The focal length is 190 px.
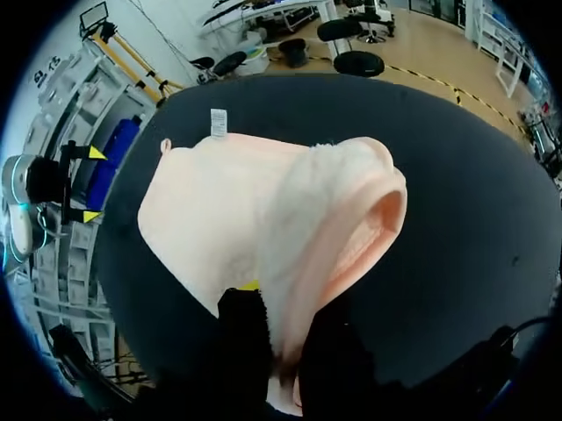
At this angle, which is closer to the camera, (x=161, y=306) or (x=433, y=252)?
(x=433, y=252)

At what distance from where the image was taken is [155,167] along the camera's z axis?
1.074 feet

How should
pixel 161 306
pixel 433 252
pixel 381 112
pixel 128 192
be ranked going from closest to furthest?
pixel 433 252 < pixel 381 112 < pixel 161 306 < pixel 128 192

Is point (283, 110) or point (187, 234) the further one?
point (283, 110)

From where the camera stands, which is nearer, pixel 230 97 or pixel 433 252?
pixel 433 252

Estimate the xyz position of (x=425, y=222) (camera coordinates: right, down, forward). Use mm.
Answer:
(133, 14, 139)

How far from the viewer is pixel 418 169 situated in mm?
154

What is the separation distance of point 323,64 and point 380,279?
1969mm

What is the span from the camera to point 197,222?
191 mm

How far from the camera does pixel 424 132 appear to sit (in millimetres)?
161

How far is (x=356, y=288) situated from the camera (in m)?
0.145

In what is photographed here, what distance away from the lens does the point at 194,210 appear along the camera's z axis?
0.647ft

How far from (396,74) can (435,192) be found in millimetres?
1676

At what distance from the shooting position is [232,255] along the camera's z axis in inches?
6.56

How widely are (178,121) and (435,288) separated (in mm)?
543

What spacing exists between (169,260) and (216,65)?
166.6 cm

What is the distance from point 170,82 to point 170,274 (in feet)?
6.669

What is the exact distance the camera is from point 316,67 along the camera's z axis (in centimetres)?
141.5

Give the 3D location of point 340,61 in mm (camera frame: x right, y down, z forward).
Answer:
(335, -887, 831)

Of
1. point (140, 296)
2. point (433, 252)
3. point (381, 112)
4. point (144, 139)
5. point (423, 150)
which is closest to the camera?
point (433, 252)

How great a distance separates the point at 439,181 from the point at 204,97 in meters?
0.469

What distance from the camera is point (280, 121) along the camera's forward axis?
0.234 m

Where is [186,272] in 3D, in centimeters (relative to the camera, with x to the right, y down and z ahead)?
(-11.2, 7.4, 18.0)
